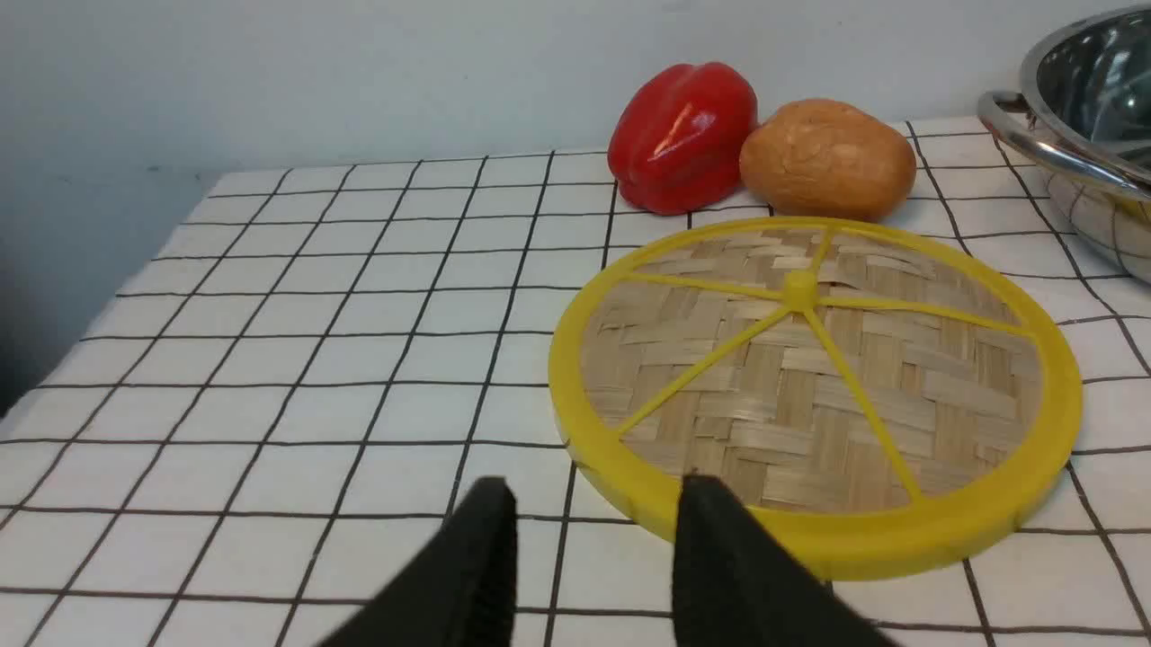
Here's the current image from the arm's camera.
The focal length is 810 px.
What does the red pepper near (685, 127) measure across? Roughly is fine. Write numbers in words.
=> Seven centimetres
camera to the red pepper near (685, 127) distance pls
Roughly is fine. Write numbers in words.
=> Forty-five centimetres
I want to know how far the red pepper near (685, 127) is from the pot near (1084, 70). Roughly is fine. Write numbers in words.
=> Twenty-two centimetres
